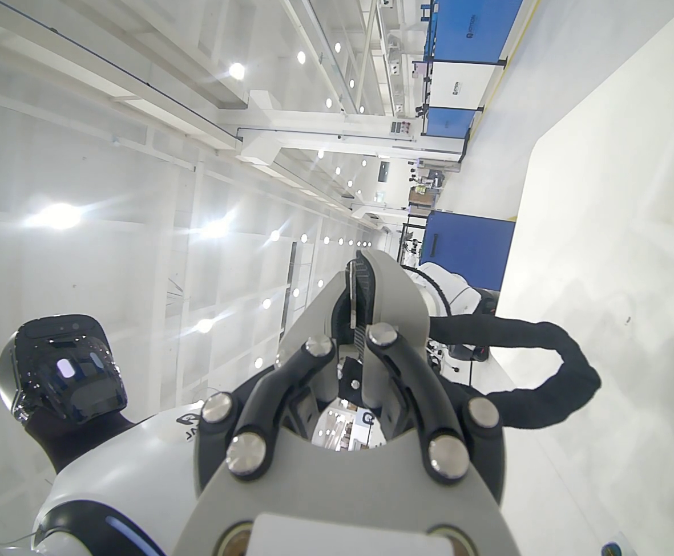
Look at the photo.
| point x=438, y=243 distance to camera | 4.7 ft. |
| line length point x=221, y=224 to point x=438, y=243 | 10.3 ft. |
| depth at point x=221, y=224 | 12.0 ft. |
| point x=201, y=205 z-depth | 10.8 ft. |
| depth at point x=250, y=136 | 11.2 ft. |
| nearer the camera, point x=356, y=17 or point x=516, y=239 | Point x=516, y=239. |
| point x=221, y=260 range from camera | 12.3 ft. |
